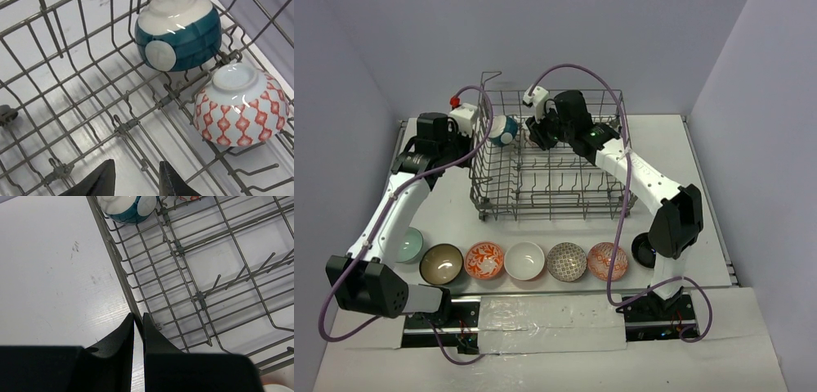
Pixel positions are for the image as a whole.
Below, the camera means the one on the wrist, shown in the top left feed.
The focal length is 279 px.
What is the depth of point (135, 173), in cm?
40.2
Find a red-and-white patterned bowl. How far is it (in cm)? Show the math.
Position in the image: (239, 112)
Edges: (196, 96), (288, 116)
Apparent size = √((288 − 196)² + (116 − 96)²) = 94 px
True size ≈ 11.1 cm
Depth = focal length × true size / apparent size = 279 × 11.1 / 94 = 32.9 cm
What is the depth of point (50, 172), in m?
0.39
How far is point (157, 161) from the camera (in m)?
0.41
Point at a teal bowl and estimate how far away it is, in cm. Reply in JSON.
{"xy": [179, 31], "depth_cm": 31.7}
